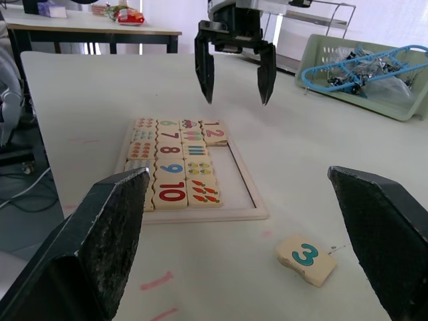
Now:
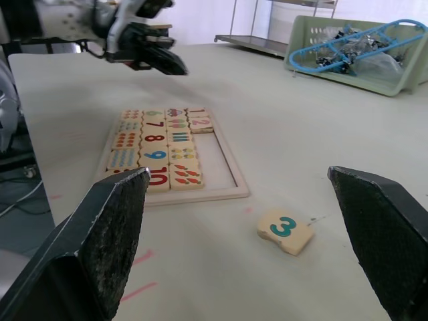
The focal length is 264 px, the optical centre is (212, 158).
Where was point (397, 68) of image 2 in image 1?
[408, 93]
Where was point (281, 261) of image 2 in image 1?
[304, 292]
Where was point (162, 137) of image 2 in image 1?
[178, 149]
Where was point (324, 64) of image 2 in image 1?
[335, 84]
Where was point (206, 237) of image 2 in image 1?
[226, 261]
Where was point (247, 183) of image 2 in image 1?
[265, 205]
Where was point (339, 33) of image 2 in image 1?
[351, 53]
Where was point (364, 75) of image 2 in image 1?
[375, 98]
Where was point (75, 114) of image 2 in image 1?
[89, 118]
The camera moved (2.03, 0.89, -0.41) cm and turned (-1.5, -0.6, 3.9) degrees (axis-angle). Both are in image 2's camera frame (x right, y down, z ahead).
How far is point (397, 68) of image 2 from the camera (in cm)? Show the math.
In image 1: (408, 93)
Lens distortion: too large to triangulate
Depth by eye ≈ 52.2 cm
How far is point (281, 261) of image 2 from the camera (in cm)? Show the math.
In image 1: (304, 292)
Lens distortion: small
With the camera's turn undone = (304, 292) rotated by (1.5, 0.6, -3.9) degrees = (315, 277)
Parallax in x = 315 - 281 = 34 px
Pixels from centre = 315 - 212 = 103 px
Depth = (focal length × move right - pixels from centre × move ahead) / parallax = (264 × 2.03 - 103 × (-0.41)) / 34 = (535.92 - (-42.23)) / 34 = 578.15 / 34 = 17.0 cm
